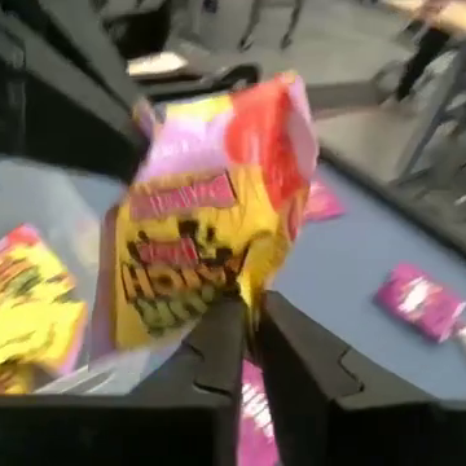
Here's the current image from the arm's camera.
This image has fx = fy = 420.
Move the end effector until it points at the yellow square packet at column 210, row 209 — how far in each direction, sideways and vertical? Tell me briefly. Just 1.2cm left and 2.6cm up.
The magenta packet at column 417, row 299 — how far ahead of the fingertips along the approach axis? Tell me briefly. 25.8cm along the approach axis.
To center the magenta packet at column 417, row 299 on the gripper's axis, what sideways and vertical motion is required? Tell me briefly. Shift 18.3cm right and 14.2cm down.
